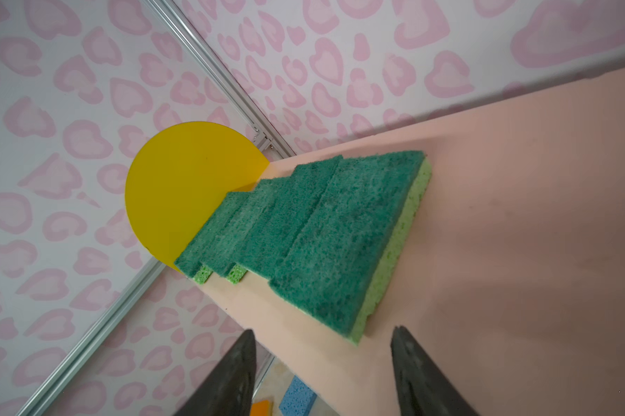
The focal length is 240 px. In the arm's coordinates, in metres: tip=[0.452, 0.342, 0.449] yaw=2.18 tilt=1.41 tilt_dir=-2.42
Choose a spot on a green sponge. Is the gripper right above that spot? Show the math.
Green sponge: pixel (326, 270)
Where the gripper would land: (361, 369)
Offset right in the image ≈ -0.005 m
Offset up in the image ≈ 0.042 m
Image right, in the arm's axes = (cos(yaw), sin(yaw)) = (cos(2.18), sin(2.18)) = (-0.572, 0.820)
Image up, in the arm's axes = (-sin(yaw), cos(yaw)) = (-0.820, -0.572)
Move = offset right × image right + offset up × image up = -0.005 × (-0.572, 0.820) + 0.042 × (-0.820, -0.572) = (-0.032, -0.028) m
New position = tip + move = (0.452, 0.342) + (-0.032, -0.028) = (0.420, 0.314) m
Distance to move = √((-0.032)² + (-0.028)²) = 0.043 m
Lined up (within 0.02 m)? 0.043 ≥ 0.02, so no
